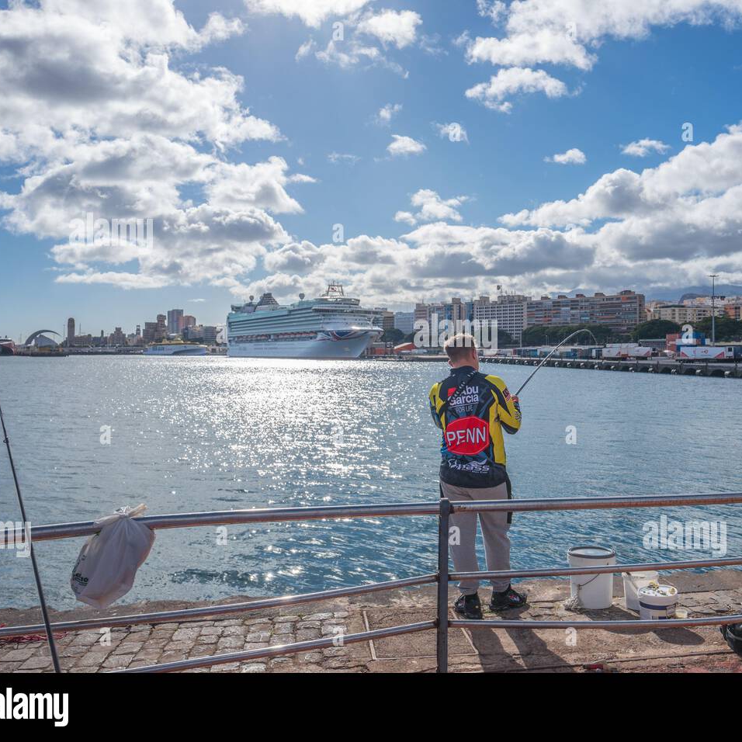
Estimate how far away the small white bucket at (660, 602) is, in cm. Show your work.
Endpoints: (637, 599), (678, 599)
True size ≈ 27.0 cm
Apparent size = 678 - 637 = 41 px
Focal length ≈ 650 px
Depth = focal length × true size / apparent size = 650 × 27.0 / 41 = 428.0 cm
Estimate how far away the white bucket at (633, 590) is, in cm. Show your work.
Endpoints: (638, 571), (638, 611)
True size ≈ 29.2 cm
Apparent size = 611 - 571 = 40 px
Depth = focal length × true size / apparent size = 650 × 29.2 / 40 = 474.5 cm
